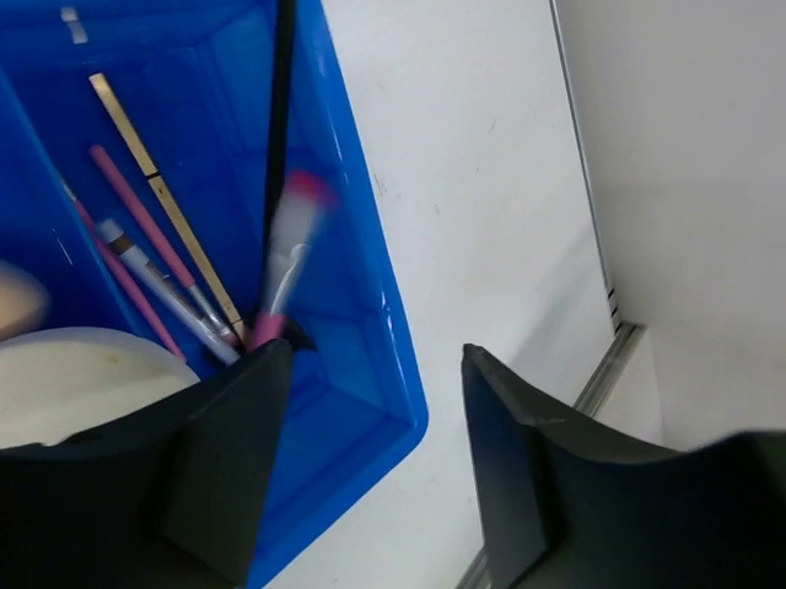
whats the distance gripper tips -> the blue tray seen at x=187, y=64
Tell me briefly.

The blue tray seen at x=187, y=64 lies roughly 0.152 metres from the fingertips.

